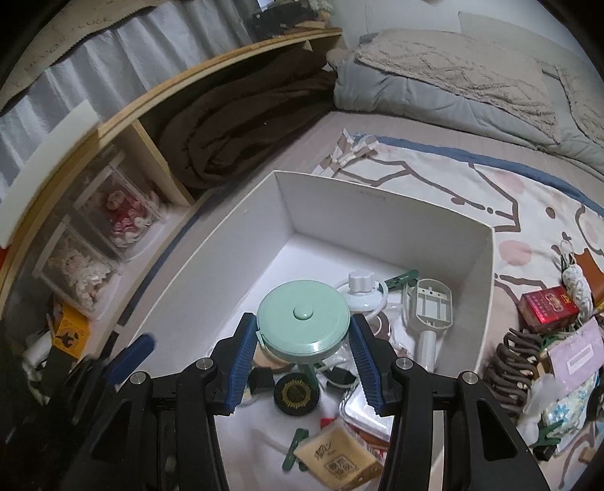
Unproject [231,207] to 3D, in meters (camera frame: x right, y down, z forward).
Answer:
(-0.157, -0.113, 0.478)

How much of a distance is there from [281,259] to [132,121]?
39.8 cm

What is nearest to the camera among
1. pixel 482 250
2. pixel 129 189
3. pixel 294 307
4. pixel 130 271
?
pixel 294 307

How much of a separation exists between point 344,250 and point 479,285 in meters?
0.192

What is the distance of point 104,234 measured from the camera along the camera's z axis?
0.396 metres

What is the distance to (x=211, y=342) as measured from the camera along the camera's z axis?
0.278 metres

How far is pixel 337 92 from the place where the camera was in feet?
1.926

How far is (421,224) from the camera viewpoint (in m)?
0.215

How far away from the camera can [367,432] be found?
0.542 feet

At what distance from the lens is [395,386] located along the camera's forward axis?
0.069m

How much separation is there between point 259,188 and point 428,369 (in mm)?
274

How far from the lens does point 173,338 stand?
22.0 centimetres

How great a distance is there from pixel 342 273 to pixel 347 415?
0.588ft

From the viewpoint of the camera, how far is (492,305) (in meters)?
0.215

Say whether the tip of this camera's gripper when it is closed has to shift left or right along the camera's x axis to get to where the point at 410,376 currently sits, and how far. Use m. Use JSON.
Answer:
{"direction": "right", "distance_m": 0.036}

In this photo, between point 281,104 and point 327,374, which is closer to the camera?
point 327,374

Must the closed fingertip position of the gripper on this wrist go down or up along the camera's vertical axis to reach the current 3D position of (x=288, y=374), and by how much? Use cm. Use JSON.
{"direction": "down", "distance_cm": 8.3}

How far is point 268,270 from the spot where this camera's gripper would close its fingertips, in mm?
212

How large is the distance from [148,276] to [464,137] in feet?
2.812

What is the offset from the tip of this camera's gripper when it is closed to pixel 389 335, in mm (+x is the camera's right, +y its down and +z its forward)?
(88, 42, 93)

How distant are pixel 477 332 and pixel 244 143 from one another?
0.488m

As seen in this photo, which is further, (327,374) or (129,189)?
(129,189)

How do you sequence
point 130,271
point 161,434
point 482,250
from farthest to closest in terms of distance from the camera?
point 130,271, point 482,250, point 161,434

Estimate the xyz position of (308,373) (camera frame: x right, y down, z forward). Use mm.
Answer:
(5, 115, 217)

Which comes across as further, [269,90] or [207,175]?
[269,90]

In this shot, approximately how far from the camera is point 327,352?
105 millimetres

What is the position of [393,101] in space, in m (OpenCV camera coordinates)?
(0.262, -0.462, 0.529)
